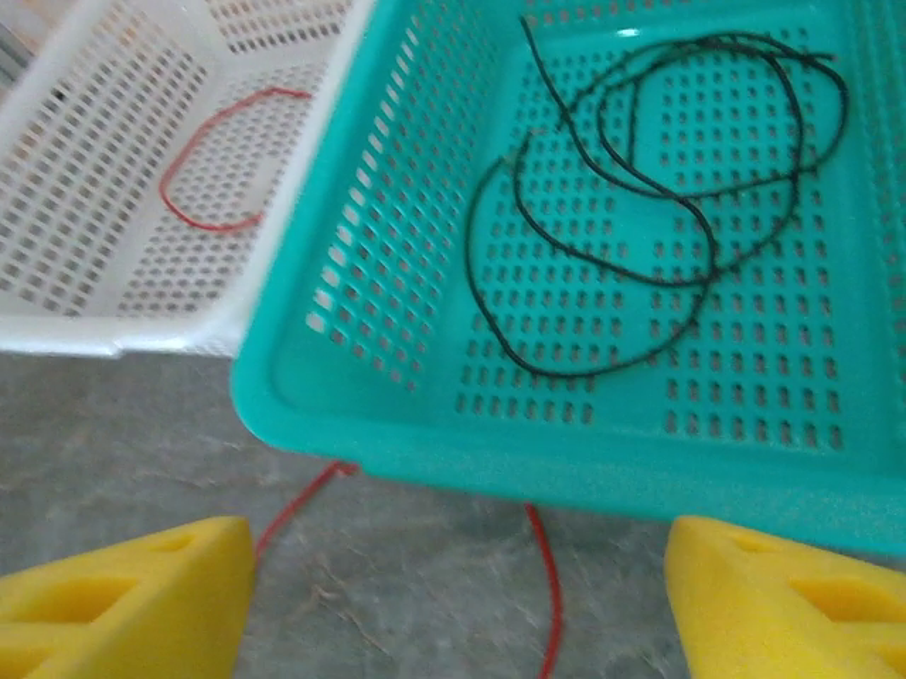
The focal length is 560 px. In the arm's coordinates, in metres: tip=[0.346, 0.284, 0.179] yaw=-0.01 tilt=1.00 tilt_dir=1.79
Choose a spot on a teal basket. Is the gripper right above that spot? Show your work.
Teal basket: at (766, 425)
Where the gripper would land: (590, 601)
Offset right in the picture: about 0.080 m
Offset up in the picture: about 0.065 m
Picture right, in the arm's axes = (cos(yaw), sin(yaw)) = (cos(-0.01), sin(-0.01)) = (1.000, -0.010)
Picture up, in the arm's axes = (-sin(yaw), cos(yaw)) = (0.010, 1.000)
Move = offset right * picture right + offset up * picture up = 0.080 * (1.000, -0.010) + 0.065 * (0.010, 1.000) = (0.081, 0.064) m
New position = tip + move = (0.346, 0.284) + (0.081, 0.064) = (0.427, 0.348) m
Distance to move = sqrt(0.081^2 + 0.064^2) = 0.103 m
Lined up (within 0.02 m)? 0.103 >= 0.02, so no
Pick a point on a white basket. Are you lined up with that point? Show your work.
White basket: at (105, 276)
Where the gripper would land: (590, 601)
Offset right in the picture: about -0.316 m
Offset up in the picture: about 0.214 m
Picture right, in the arm's axes = (cos(yaw), sin(yaw)) = (cos(-0.01), sin(-0.01)) = (1.000, -0.010)
Picture up, in the arm's axes = (-sin(yaw), cos(yaw)) = (0.010, 1.000)
Move = offset right * picture right + offset up * picture up = -0.316 * (1.000, -0.010) + 0.214 * (0.010, 1.000) = (-0.314, 0.217) m
New position = tip + move = (0.346, 0.284) + (-0.314, 0.217) = (0.032, 0.501) m
Distance to move = sqrt((-0.314)^2 + 0.217^2) = 0.382 m
Lined up (within 0.02 m)? 0.382 >= 0.02, so no
